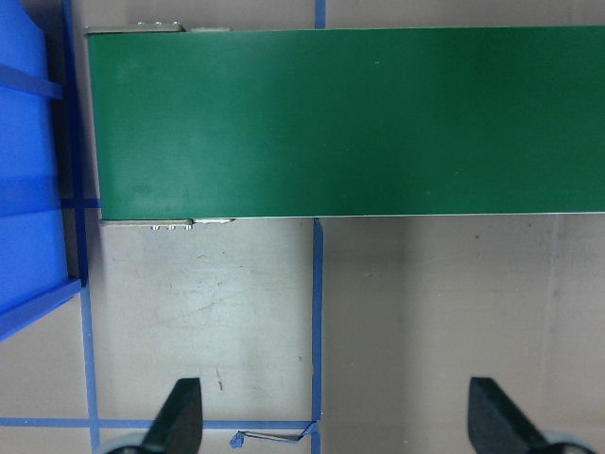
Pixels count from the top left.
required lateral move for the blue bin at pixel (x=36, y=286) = left
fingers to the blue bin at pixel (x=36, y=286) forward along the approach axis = 22.6 centimeters
